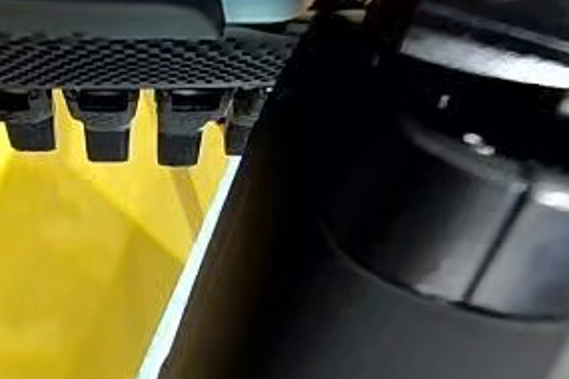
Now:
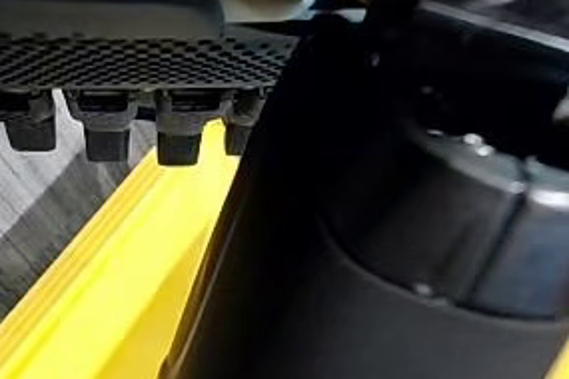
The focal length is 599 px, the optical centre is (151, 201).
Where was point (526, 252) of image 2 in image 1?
on the gripper
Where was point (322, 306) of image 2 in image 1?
on the gripper
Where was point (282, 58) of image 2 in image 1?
on the gripper
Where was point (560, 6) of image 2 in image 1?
on the gripper
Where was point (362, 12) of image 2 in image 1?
on the gripper
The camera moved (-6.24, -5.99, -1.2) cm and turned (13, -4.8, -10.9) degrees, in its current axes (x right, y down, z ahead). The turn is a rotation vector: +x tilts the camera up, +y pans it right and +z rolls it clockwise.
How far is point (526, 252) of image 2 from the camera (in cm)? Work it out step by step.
In image 1: it moves with the camera, so can't triangulate
Depth ≈ 5.4 cm
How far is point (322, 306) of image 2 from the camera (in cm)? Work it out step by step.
In image 1: it moves with the camera, so can't triangulate
Depth ≈ 6.0 cm
